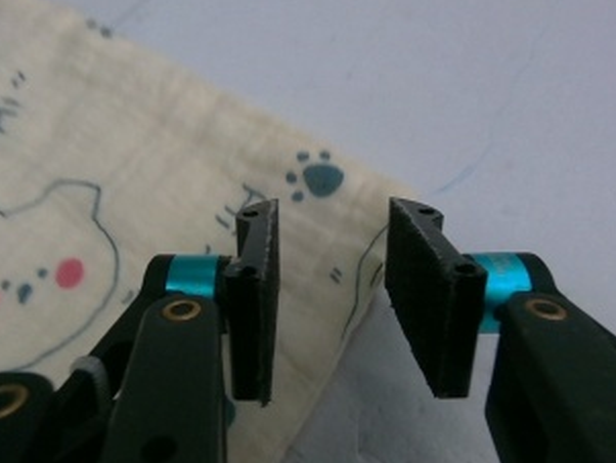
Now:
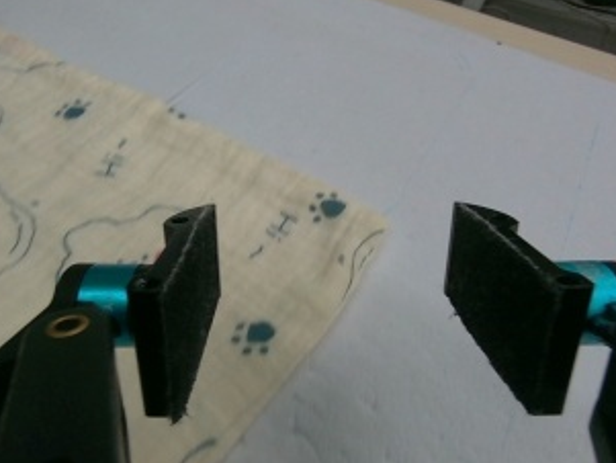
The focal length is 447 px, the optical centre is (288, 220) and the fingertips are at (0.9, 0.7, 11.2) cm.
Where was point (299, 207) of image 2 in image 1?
[270, 177]
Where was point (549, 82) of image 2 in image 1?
out of view
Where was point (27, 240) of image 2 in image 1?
out of view
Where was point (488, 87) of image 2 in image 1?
out of view
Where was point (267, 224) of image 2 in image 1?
[218, 206]
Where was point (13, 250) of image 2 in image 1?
out of view
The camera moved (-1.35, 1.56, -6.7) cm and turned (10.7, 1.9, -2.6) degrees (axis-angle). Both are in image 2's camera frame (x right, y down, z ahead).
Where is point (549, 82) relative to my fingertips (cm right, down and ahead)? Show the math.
Same point in image 1: out of view, so can't triangulate
Estimated depth ≈ 26.5 cm
Right of the camera ≈ 15.7 cm
Down from the camera ≈ -8.3 cm
From the fingertips = (right, down, depth) − fingertips = (15.7, -8.3, 26.5) − (0.9, 0.7, 11.2) = (14.8, -9.0, 15.3) cm
Between the fingers? no
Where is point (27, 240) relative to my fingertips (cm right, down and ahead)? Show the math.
Same point in image 1: out of view, so can't triangulate
Estimated depth ≈ 18.5 cm
Right of the camera = (x − centre x) × depth ÷ focal length = (27 − 288) × 18.5 ÷ 447 = -10.8 cm
Down from the camera = (y − centre y) × depth ÷ focal length = (240 − 220) × 18.5 ÷ 447 = 0.8 cm
From the fingertips = (right, down, depth) − fingertips = (-10.8, 0.8, 18.5) − (0.9, 0.7, 11.2) = (-11.7, 0.1, 7.3) cm
Between the fingers? no
